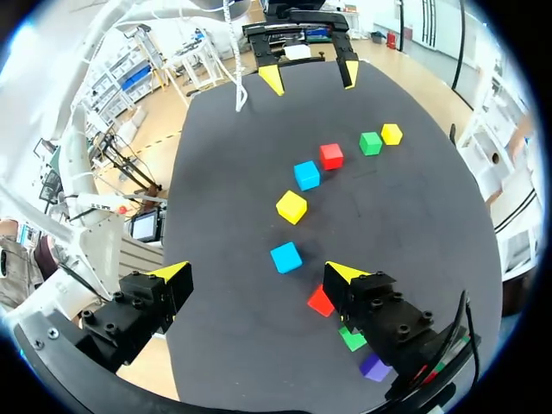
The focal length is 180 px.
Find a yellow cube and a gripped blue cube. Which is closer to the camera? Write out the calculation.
Yellow cube: at (291, 204), depth: about 24.1 cm
Gripped blue cube: at (286, 258), depth: about 21.1 cm
Comparison: 21.1 < 24.1
Closer: gripped blue cube
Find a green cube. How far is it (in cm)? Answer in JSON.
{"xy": [371, 141], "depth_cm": 26.1}
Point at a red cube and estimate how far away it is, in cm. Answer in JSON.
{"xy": [330, 153], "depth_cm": 26.8}
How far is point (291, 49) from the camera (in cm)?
174.5
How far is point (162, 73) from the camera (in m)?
2.782
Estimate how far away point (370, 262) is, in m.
0.207
